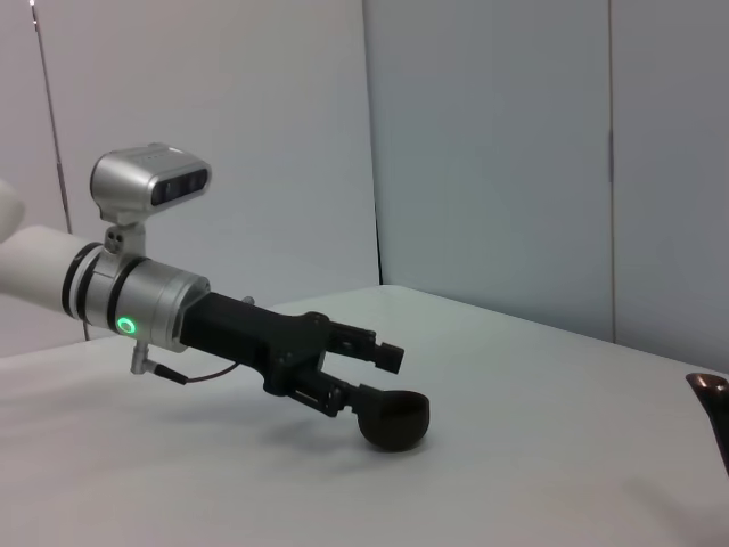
Looking through the camera, the teacup at (394, 421) is about four hundred sixty-two millimetres away.
The z-distance from the camera to the spot at (576, 473) is four hundred thirty-one millimetres.
From the teacup at (394, 421) to the spot at (242, 325) it is one hundred twenty-two millimetres.
